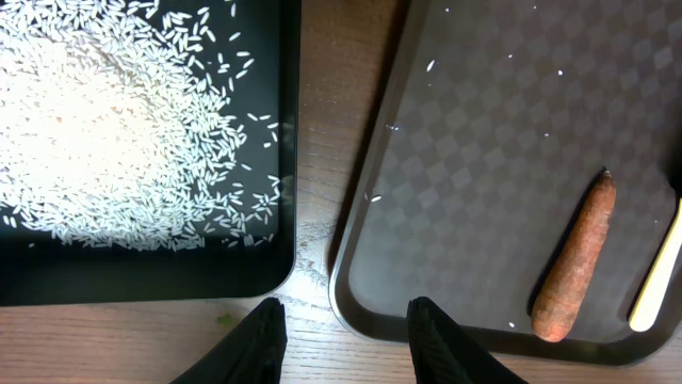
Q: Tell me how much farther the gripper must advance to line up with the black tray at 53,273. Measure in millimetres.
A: About 82 millimetres.
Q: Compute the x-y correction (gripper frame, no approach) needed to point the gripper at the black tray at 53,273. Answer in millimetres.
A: Move 162 millimetres to the left and 54 millimetres down.
